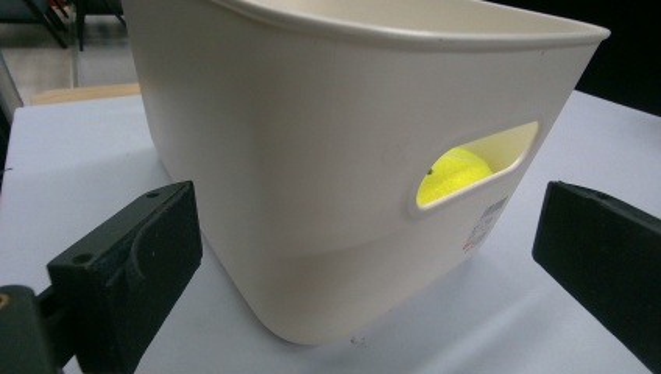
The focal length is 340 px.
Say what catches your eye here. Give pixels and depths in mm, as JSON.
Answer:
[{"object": "ball", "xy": [455, 170], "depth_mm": 197}, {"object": "bin wall", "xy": [312, 156], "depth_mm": 94}]

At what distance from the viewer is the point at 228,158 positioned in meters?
0.124

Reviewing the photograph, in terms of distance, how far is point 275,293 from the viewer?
0.140 m

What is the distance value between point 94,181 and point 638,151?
1.949 feet

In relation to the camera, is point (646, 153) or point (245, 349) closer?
point (245, 349)

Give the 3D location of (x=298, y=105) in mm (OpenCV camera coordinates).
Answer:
(-8, -21, 87)

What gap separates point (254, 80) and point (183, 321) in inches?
5.65

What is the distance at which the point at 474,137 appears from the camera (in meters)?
0.118

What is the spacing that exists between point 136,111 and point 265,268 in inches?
11.92

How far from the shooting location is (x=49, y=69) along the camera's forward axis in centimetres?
219.3

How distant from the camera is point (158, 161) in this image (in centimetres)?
28.5

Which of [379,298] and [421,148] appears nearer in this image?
[421,148]

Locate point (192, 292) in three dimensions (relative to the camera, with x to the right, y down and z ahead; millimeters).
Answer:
(-78, 60, 191)

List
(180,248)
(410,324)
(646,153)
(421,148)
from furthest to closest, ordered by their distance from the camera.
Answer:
(646,153), (410,324), (421,148), (180,248)

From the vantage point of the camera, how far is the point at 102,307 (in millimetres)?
56

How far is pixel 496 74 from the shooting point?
101 millimetres

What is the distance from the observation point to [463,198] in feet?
0.473

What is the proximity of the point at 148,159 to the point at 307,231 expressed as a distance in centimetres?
23.2
